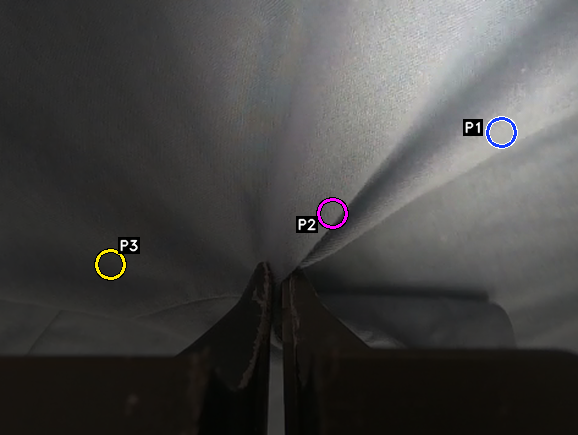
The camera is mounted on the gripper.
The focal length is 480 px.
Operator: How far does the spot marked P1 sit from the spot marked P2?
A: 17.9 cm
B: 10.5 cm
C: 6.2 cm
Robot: C
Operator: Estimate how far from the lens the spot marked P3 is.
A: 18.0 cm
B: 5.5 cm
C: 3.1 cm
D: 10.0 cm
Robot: A
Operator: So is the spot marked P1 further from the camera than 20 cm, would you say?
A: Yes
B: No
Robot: B
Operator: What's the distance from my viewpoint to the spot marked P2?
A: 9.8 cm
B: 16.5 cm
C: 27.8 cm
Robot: B
